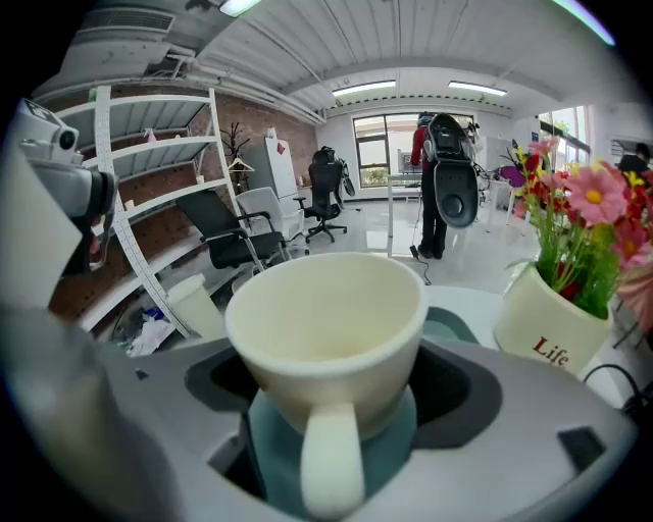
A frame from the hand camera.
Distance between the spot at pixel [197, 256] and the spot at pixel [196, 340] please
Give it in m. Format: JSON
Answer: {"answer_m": 1.09}
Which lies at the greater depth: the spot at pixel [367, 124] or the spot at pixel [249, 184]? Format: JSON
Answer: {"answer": "spot at pixel [367, 124]"}
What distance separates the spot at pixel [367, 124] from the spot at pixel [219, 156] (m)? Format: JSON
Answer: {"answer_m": 4.12}
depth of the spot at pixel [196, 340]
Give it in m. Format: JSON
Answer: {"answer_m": 0.90}
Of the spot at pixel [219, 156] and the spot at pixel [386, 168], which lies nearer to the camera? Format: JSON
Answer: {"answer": "spot at pixel [219, 156]"}
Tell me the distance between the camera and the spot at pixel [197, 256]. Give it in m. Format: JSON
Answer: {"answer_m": 1.54}
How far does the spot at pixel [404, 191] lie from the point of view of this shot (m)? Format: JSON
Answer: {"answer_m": 1.70}
